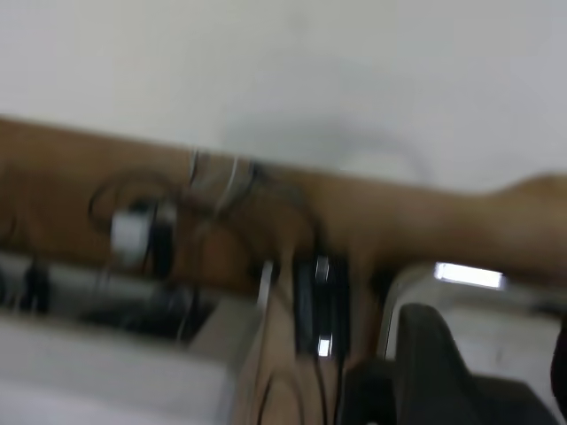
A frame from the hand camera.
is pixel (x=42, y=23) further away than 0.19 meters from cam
yep

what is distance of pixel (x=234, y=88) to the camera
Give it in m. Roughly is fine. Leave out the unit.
0.42

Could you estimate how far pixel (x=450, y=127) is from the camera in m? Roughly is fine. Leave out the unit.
0.40

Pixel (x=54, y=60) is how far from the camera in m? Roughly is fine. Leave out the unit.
0.43

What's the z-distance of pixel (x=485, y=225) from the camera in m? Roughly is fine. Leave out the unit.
0.43

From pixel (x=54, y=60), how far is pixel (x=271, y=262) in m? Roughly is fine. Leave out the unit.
0.24

